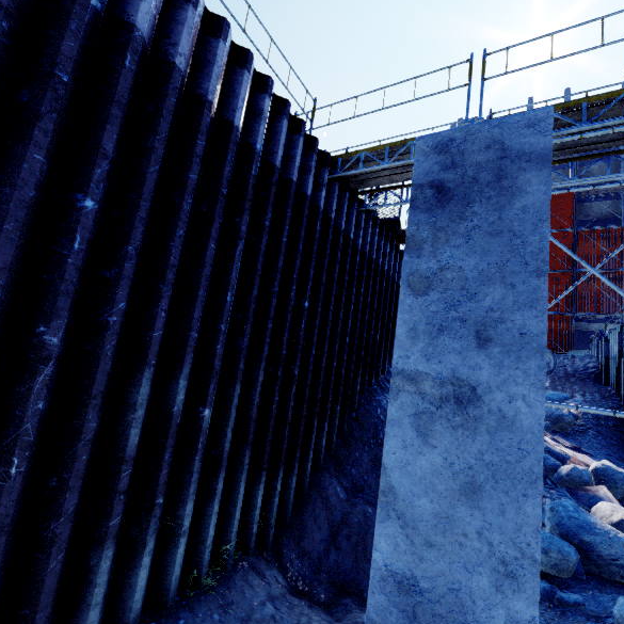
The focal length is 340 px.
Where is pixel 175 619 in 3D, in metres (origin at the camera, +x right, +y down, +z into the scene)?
(-1.64, 3.67, 4.10)

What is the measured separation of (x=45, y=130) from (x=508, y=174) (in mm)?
3629

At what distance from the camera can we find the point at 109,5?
3.50 m

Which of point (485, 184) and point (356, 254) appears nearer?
point (485, 184)

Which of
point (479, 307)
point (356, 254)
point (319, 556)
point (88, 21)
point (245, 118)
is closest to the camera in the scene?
point (479, 307)

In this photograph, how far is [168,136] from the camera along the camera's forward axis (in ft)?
13.1

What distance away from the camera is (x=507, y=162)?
1.56 m

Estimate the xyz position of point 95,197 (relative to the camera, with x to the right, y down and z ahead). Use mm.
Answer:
(-2108, -1114, 3322)

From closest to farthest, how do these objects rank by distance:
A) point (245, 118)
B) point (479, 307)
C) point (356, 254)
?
point (479, 307) → point (245, 118) → point (356, 254)

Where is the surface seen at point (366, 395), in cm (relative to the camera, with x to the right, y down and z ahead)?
(147, 224, 921)

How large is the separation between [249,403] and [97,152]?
382 centimetres

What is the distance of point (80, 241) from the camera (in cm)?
323

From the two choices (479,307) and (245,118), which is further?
(245,118)

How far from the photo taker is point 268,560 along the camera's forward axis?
5.64 meters

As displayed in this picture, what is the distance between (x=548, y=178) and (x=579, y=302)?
36.6 meters

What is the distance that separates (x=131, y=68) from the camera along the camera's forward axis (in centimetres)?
357

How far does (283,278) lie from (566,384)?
21855 mm

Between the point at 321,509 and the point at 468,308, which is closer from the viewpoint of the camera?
the point at 468,308

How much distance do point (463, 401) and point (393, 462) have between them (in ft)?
1.36

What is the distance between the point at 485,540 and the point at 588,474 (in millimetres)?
12144

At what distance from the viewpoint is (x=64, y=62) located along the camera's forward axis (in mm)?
3060

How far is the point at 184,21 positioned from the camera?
4099mm

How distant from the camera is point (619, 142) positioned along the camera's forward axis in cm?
572
